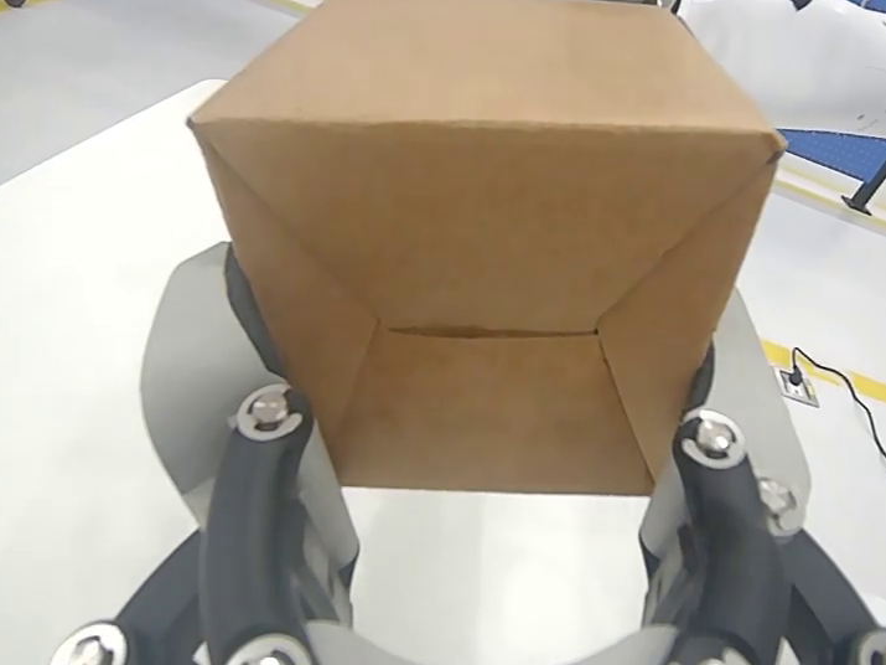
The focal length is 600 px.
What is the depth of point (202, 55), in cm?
213.2
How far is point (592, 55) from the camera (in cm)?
10.4
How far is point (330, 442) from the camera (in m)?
0.120
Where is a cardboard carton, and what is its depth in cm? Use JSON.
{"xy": [492, 216], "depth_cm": 9.1}
